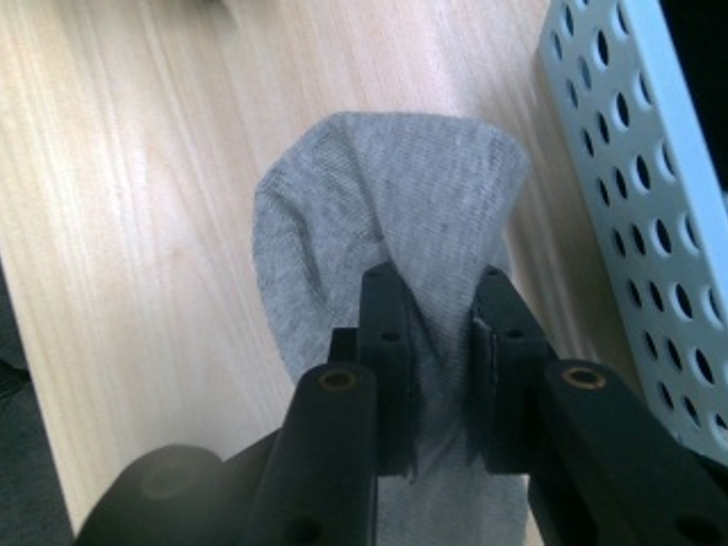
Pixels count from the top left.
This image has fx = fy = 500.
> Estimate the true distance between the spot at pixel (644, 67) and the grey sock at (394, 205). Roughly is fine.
Somewhere around 6 cm.
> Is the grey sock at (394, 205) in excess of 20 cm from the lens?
no
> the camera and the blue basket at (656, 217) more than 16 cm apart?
no
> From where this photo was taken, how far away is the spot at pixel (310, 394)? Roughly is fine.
7 cm or so.
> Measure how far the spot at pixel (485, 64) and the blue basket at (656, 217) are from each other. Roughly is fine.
Straight line: 9 cm.
